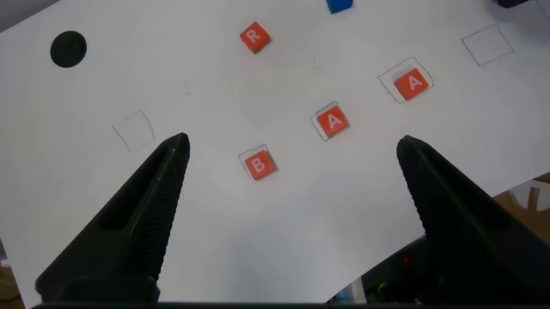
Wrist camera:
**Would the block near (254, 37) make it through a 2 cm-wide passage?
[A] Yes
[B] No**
B

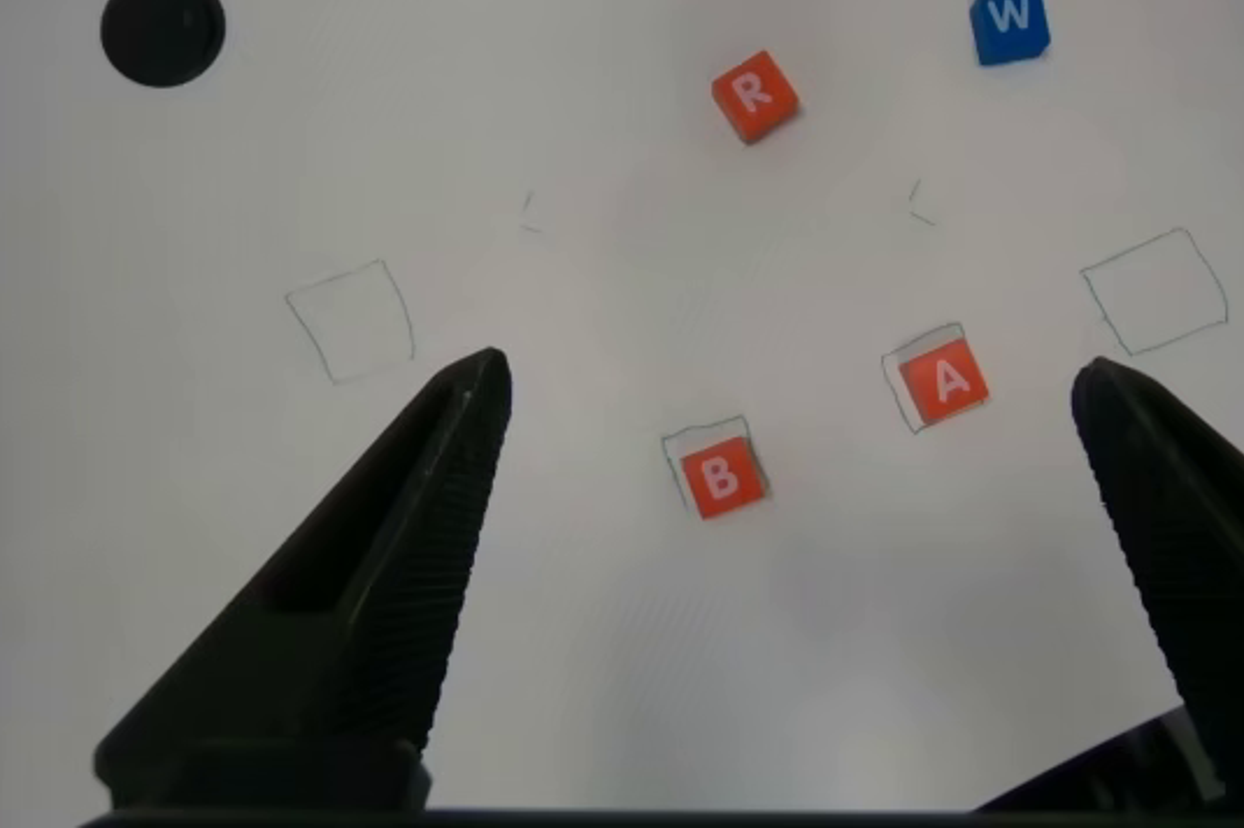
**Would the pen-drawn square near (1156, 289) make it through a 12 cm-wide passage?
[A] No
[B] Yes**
B

